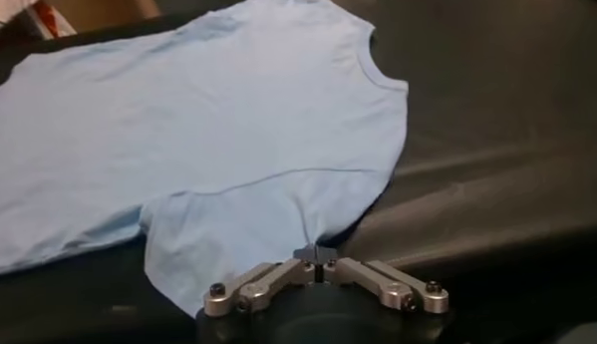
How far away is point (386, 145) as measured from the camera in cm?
31.5

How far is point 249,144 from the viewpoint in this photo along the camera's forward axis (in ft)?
1.129

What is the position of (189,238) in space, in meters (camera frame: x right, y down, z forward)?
(-0.087, 0.054, 0.263)

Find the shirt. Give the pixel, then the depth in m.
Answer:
(198, 127), 0.377 m

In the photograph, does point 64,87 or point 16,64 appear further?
point 16,64

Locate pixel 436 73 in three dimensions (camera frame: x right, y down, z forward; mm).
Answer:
(161, -115, 382)

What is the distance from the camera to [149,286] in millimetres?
256

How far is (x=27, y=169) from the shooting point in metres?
0.372

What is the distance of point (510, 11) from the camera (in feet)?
1.474

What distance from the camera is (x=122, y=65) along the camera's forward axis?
50.3 centimetres

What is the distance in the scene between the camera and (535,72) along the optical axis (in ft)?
1.171

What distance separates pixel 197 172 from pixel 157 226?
0.244ft

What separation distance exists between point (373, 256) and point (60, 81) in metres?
0.531

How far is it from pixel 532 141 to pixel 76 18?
6.778ft

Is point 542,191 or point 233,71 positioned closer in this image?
point 542,191

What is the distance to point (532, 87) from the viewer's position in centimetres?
34.1

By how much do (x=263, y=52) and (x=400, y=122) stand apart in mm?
239

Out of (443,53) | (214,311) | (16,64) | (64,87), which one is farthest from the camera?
(16,64)
